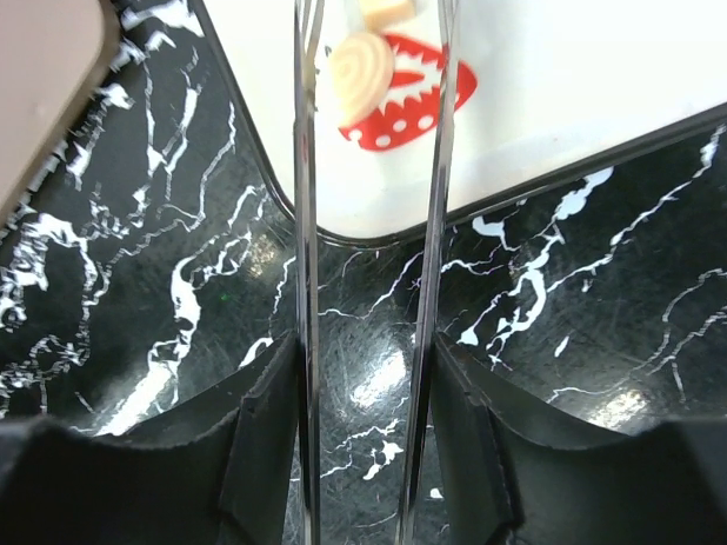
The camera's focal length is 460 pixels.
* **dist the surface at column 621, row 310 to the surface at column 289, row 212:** 145 mm.
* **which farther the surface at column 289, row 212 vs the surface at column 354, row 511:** The surface at column 354, row 511.
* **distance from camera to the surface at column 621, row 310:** 190 mm.
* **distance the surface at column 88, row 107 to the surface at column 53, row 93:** 15 mm.
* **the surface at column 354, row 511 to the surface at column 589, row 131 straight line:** 208 mm.
